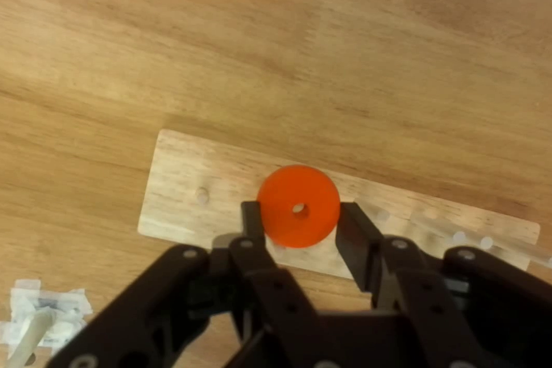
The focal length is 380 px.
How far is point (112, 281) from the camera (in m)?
0.202
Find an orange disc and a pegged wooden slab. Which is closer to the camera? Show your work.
Orange disc: at (298, 194), depth ~ 16.4 cm
Pegged wooden slab: at (208, 174), depth ~ 19.8 cm
Depths: 16.4 < 19.8
Answer: orange disc
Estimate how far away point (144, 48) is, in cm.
18.5
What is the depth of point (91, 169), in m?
0.192
